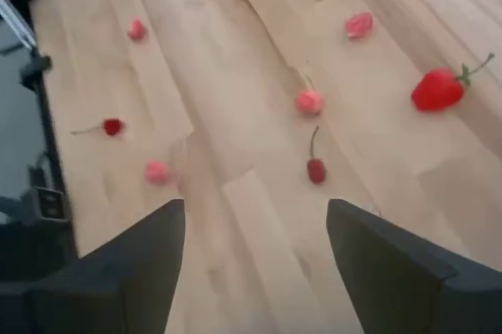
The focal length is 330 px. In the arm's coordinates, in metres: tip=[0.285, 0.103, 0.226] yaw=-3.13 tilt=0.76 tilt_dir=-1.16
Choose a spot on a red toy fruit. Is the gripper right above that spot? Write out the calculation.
Red toy fruit: pixel (439, 91)
Spot straight below the gripper: (327, 245)
Offset right in the image ~ 0.118 m
Offset up in the image ~ 0.136 m
Image right, in the arm's axes = (cos(yaw), sin(yaw)) = (cos(-3.13), sin(-3.13)) = (-1.000, -0.012)
Image up, in the arm's axes = (-sin(yaw), cos(yaw)) = (0.012, -1.000)
Move = offset right * image right + offset up * image up = 0.118 * (-1.000, -0.012) + 0.136 * (0.012, -1.000) = (-0.116, -0.137) m
Goal = tip + move = (0.285, 0.103) + (-0.116, -0.137) = (0.169, -0.034) m
Distance to move = sqrt((-0.116)**2 + (-0.137)**2) = 0.180 m
Lined up (within 0.02 m)? 0.180 >= 0.02, so no
